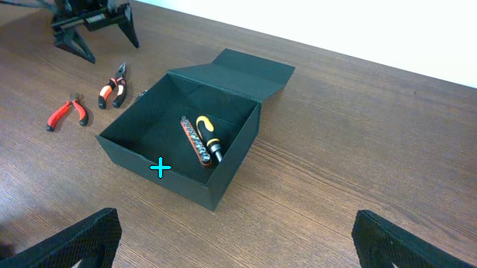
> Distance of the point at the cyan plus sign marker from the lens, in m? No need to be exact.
0.34
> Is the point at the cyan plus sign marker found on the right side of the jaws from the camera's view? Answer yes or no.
No.
